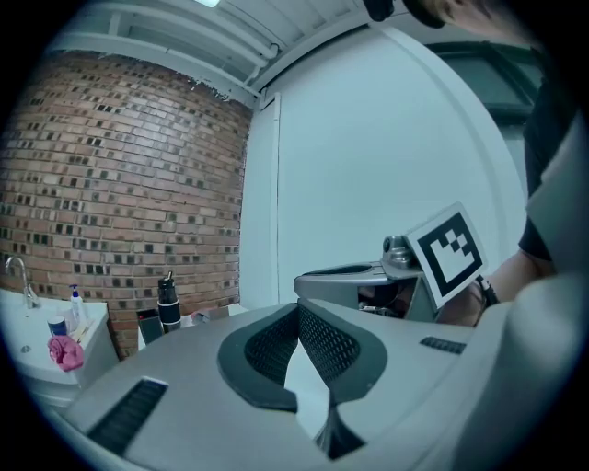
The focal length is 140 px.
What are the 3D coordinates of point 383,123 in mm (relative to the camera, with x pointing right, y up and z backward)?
(348, 442, -411)

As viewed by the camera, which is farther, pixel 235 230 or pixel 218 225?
pixel 235 230

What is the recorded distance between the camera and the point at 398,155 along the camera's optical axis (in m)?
0.385

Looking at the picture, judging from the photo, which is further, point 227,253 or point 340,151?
point 227,253

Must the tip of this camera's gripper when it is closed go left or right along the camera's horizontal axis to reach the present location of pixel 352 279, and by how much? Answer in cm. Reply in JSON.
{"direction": "right", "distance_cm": 4.5}

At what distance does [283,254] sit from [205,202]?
61.0cm

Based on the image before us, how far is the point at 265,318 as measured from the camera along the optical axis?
7.8 cm

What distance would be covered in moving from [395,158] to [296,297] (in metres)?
0.700

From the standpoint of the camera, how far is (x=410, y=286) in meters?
0.093

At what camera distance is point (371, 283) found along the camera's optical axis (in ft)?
0.357

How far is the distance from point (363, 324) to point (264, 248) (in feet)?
2.431

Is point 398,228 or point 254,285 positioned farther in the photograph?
point 254,285

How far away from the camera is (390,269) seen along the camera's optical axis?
0.112 meters

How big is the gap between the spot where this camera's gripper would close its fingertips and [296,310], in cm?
1.6

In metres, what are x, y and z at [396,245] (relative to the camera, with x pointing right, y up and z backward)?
(0.110, -0.012, -0.133)

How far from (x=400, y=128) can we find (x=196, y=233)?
1136mm

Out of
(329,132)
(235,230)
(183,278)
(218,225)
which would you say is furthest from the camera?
(235,230)

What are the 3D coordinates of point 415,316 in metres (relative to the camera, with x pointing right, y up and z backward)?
(0.095, -0.065, -0.080)

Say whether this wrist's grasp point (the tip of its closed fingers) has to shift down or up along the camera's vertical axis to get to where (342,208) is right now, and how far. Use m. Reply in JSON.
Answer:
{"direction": "up", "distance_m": 0.154}

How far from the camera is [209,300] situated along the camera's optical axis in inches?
29.99

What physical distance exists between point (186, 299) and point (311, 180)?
0.961 meters

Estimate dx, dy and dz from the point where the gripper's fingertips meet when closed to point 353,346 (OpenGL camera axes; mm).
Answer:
(20, -1, 57)

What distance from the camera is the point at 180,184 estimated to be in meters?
0.667

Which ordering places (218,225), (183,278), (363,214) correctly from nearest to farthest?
(363,214) → (183,278) → (218,225)

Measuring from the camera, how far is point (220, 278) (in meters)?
0.837

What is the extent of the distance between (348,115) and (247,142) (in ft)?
2.917

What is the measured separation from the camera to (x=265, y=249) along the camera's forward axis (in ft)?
2.525
